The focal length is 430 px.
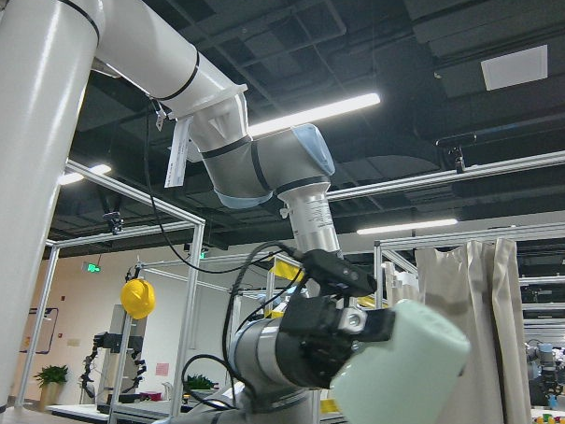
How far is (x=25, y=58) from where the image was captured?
21.30 inches

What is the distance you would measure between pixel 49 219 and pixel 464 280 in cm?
172.6

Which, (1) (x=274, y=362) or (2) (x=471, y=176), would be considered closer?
(1) (x=274, y=362)

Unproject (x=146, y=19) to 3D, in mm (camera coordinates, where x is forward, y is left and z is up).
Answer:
(701, 221, 313)

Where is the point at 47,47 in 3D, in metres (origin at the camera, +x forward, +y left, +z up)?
(0.555, 0.303, 0.212)

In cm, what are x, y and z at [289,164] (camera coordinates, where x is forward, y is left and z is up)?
(84.1, -1.5, 9.2)

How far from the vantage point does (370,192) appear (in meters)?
1.558

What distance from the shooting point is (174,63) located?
0.749 meters

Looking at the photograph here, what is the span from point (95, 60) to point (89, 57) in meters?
0.116

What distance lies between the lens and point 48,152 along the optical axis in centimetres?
53.1

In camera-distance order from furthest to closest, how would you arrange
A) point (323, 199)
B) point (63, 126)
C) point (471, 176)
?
point (471, 176) > point (323, 199) > point (63, 126)

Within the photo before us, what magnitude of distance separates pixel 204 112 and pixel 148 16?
19.0 cm

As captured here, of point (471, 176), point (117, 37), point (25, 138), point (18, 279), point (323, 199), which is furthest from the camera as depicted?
point (471, 176)

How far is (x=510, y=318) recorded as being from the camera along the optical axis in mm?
1666

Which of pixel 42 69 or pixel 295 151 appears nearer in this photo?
pixel 42 69

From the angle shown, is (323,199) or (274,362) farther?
(323,199)

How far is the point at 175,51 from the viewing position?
2.453 ft

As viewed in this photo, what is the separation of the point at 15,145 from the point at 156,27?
0.327 meters

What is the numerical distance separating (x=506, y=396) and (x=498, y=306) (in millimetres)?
329

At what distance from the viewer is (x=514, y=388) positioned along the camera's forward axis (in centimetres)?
158.0

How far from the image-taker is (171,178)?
803 mm

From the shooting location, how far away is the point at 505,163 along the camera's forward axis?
1331mm

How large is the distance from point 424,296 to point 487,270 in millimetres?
288
